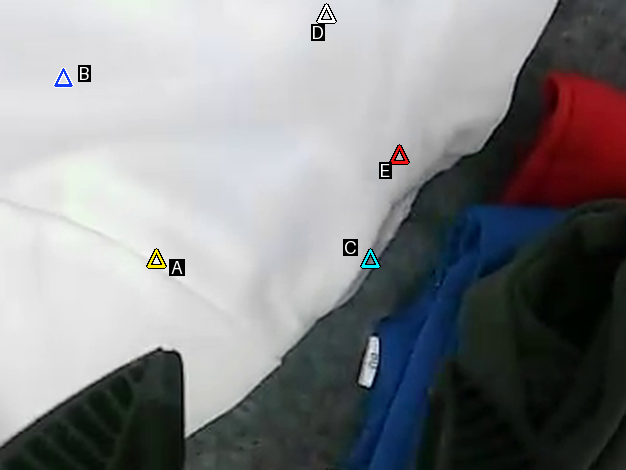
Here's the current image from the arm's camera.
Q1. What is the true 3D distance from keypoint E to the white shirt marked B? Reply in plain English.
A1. About 8.3 centimeters.

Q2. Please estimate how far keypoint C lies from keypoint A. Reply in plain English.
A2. Close to 5.6 centimeters.

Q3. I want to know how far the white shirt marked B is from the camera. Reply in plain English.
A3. Looks like 19.6 centimeters.

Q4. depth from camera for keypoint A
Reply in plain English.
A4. Somewhere near 21.2 centimeters.

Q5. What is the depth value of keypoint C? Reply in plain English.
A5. I'd say 21.5 centimeters.

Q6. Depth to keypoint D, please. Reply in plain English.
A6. It's 18.7 centimeters away.

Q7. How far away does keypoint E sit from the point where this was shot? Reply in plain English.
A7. That's 19.6 centimeters.

